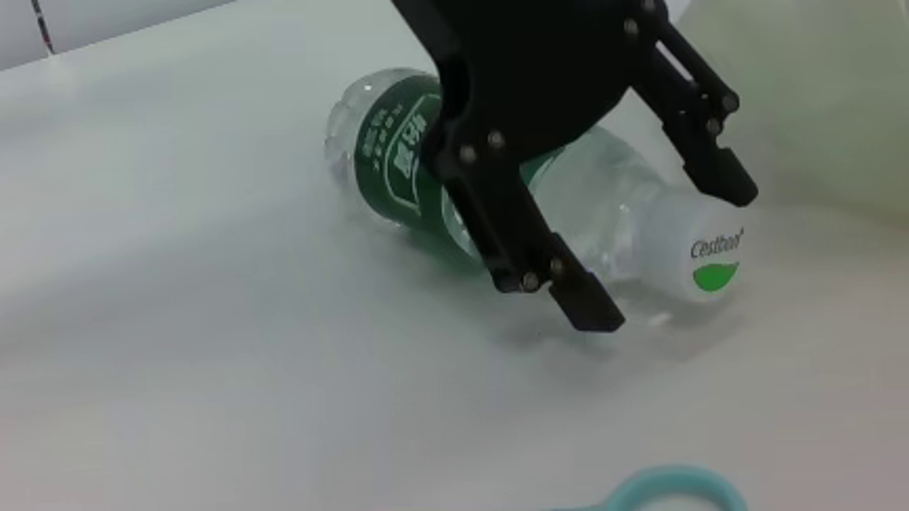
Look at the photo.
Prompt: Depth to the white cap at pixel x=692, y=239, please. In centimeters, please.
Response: Approximately 38.4 centimeters

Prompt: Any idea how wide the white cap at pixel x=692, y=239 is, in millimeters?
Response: Approximately 31 millimeters

